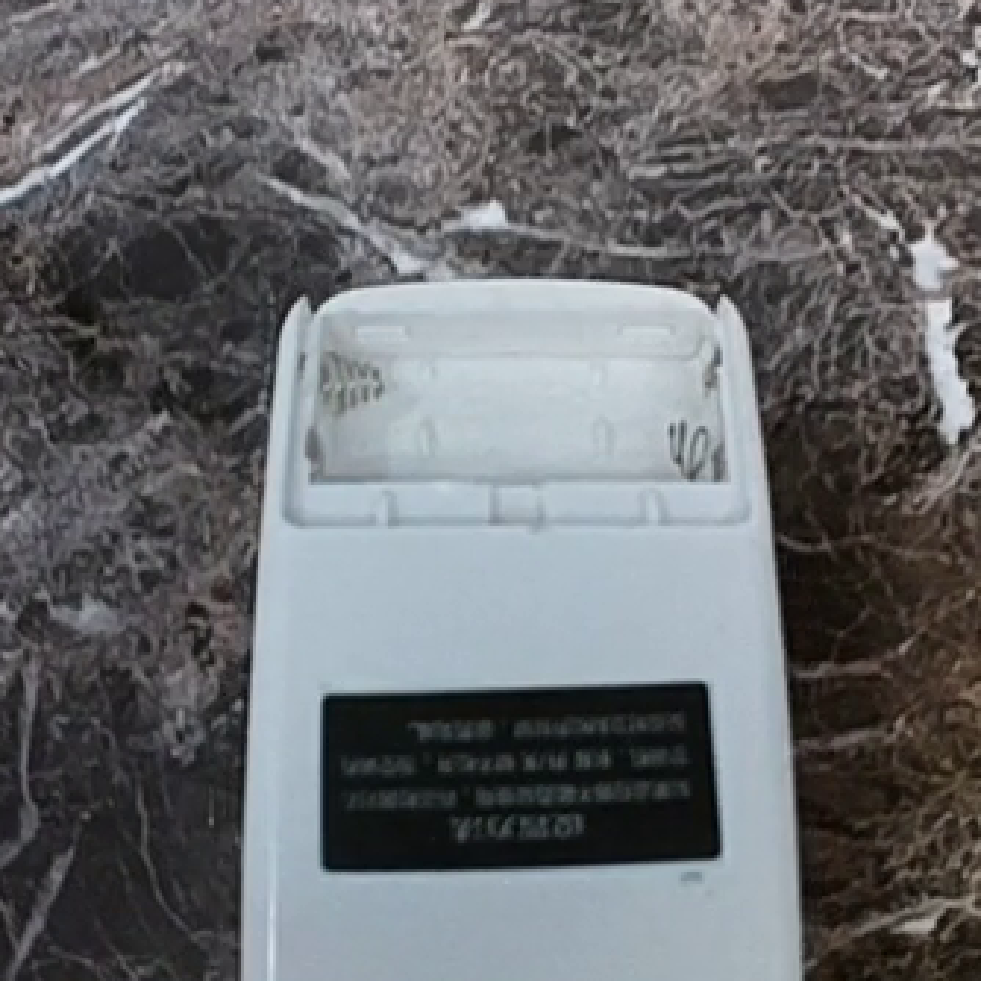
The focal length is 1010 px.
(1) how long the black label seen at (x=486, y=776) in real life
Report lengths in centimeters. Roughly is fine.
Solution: ~4 cm.
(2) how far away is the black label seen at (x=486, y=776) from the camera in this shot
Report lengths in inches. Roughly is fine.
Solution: ~4 in.
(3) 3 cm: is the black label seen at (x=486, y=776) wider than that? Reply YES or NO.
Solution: NO.
